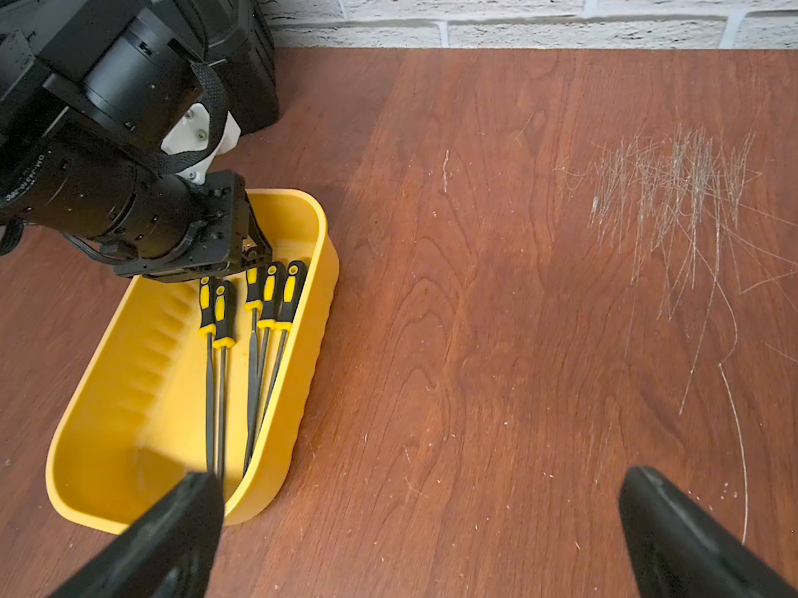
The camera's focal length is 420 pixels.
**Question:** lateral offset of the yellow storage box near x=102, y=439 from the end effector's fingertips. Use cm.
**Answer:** 24.5 centimeters to the left

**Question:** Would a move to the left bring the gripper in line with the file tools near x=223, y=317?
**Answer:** Yes

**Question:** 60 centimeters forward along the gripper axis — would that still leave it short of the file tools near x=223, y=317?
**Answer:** No

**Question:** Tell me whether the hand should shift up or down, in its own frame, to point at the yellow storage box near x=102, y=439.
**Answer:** Down

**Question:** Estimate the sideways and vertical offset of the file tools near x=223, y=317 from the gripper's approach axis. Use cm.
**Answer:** 17.8 centimeters to the left / 12.3 centimeters down

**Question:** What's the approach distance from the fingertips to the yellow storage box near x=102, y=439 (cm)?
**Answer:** 16.4 centimeters

